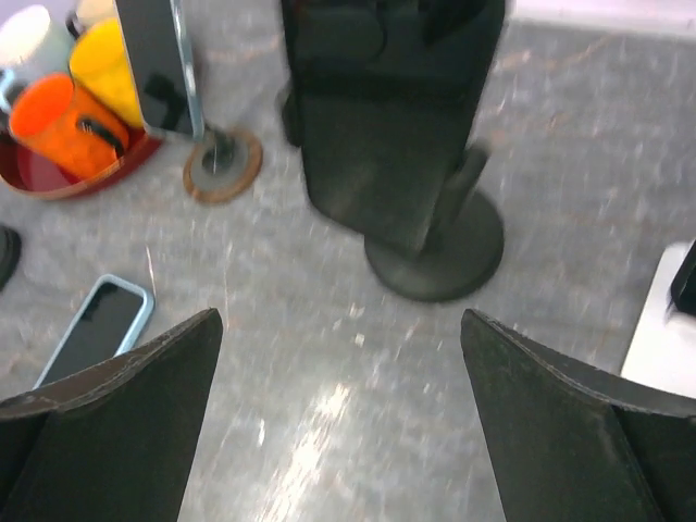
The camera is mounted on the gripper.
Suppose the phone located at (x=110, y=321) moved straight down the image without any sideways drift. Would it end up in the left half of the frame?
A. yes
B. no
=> A
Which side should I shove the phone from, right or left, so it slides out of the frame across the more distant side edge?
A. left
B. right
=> A
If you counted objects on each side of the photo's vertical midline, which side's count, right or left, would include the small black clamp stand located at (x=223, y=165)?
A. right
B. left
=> B
